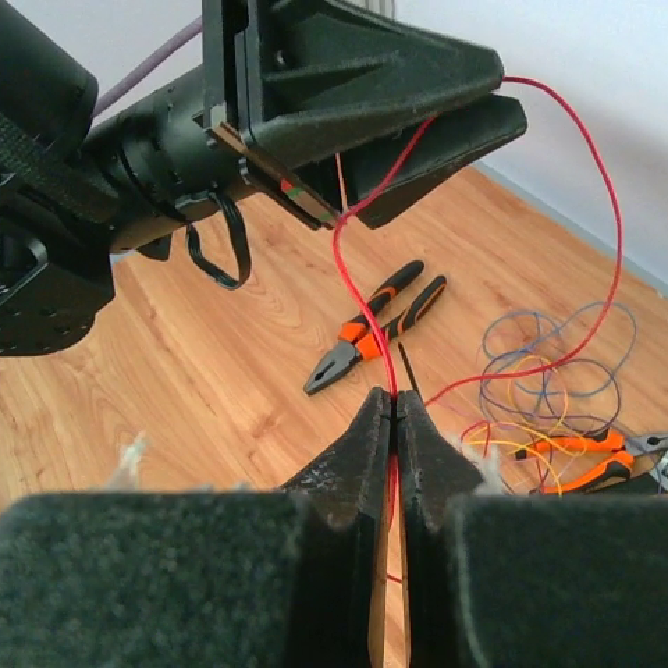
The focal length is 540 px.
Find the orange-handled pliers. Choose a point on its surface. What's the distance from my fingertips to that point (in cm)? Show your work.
Where the fingertips would meet: at (374, 401), depth ≈ 14.9 cm
Orange-handled pliers: at (622, 448), depth ≈ 48.2 cm
Forward = object depth - fingertip depth = 48.2 - 14.9 = 33.3 cm
Right of the fingertips ≈ 20.7 cm
Down from the fingertips ≈ 8.6 cm
Straight-line distance = sqrt(forward^2 + right^2 + down^2) = sqrt(33.3^2 + 20.7^2 + 8.6^2) = 40.1 cm
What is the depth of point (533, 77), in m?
0.606
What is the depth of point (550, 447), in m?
0.495
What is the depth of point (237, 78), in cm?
19.3
